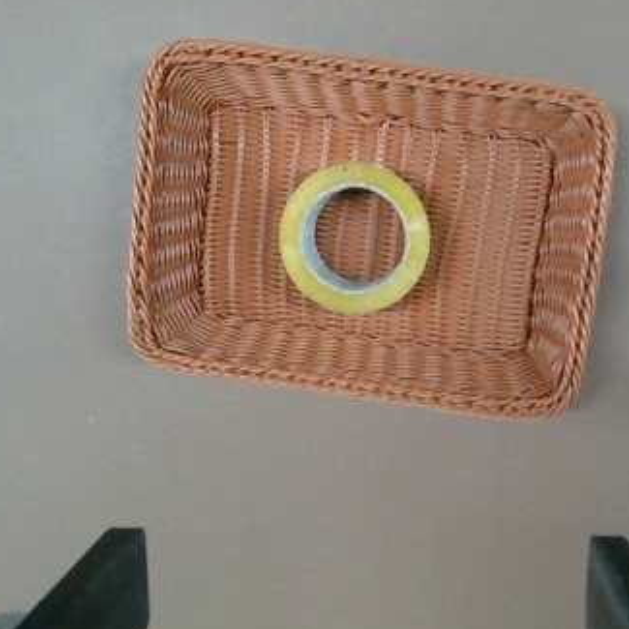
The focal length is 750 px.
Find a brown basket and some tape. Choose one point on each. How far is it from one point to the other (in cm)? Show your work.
Brown basket: at (508, 159), depth ≈ 59.6 cm
Tape: at (347, 295), depth ≈ 57.8 cm
Difference in the image plane ≈ 16.5 cm
Depth difference = 59.6 − 57.8 = 1.8 cm
Total distance = √(difference in the image plane² + depth difference²) = √(16.5² + 1.8²) = 16.6 cm
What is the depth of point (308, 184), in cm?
56.0
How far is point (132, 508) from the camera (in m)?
0.642
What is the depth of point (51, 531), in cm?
64.8
